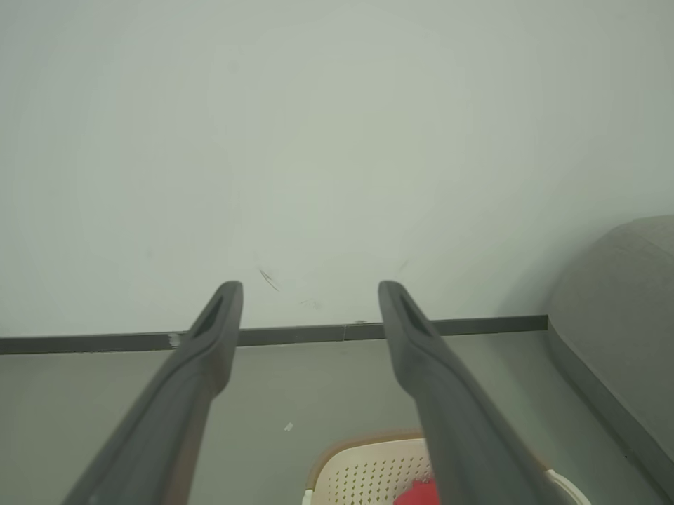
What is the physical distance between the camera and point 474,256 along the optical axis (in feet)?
2.201

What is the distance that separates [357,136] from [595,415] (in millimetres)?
644

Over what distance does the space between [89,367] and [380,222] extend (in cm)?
60.0

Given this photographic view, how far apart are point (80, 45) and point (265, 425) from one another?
61.1 cm

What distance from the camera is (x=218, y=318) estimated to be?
91 millimetres

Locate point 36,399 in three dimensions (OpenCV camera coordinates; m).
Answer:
(-0.514, 0.253, 0.544)

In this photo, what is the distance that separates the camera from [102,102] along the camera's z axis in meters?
0.440

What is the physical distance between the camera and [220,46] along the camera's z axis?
16.74 inches

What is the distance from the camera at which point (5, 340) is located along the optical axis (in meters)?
0.628

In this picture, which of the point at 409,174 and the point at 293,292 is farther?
the point at 293,292

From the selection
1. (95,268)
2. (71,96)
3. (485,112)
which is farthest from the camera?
(95,268)

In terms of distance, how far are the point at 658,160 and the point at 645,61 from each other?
7.46 inches

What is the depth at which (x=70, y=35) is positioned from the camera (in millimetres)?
393

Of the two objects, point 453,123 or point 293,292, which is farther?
point 293,292

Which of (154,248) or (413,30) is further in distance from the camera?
(154,248)

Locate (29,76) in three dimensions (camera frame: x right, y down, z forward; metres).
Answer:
(-0.408, -0.235, 0.409)

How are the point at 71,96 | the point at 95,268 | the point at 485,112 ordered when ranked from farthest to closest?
the point at 95,268 → the point at 485,112 → the point at 71,96

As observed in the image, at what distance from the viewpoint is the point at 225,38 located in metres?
0.422

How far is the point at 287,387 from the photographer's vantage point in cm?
62.3

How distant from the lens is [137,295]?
626 mm

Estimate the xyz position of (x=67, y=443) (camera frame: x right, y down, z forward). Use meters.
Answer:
(-0.413, 0.295, 0.493)

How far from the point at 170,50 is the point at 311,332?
554mm

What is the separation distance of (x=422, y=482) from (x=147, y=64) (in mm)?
653
